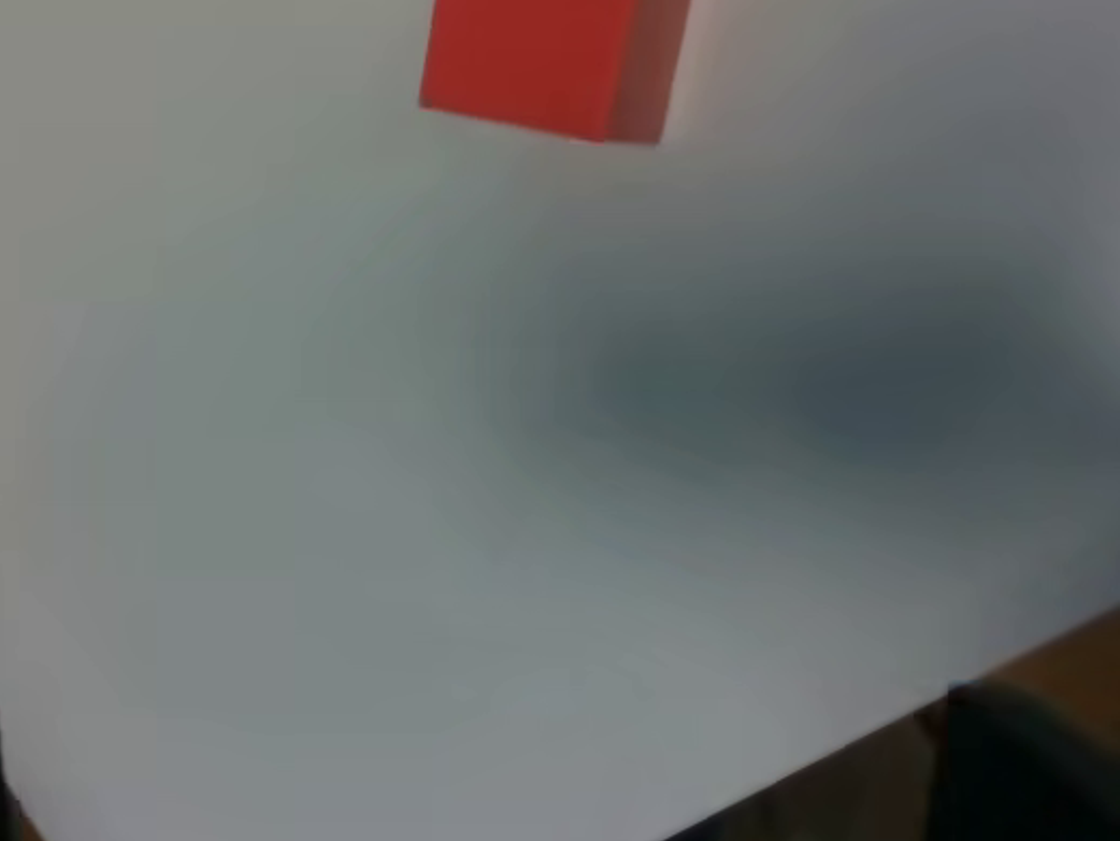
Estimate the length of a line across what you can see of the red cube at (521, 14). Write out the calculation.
Physical size ≈ 4.9 cm
Edge pixels: (435, 0), (683, 42)
Apparent size = √((683 - 435)² + (42 - 0)²) = 252 px
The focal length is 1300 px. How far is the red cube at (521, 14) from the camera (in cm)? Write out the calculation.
Depth = focal length × physical size / apparent size = 1300 × 4.9 / 252 = 25.3 cm
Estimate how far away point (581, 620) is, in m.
0.285
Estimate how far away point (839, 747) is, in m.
0.267
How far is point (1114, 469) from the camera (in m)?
0.235
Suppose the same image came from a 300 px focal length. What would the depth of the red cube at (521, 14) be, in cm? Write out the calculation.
Depth = focal length × physical size / apparent size = 300 × 4.9 / 252 = 5.8 cm
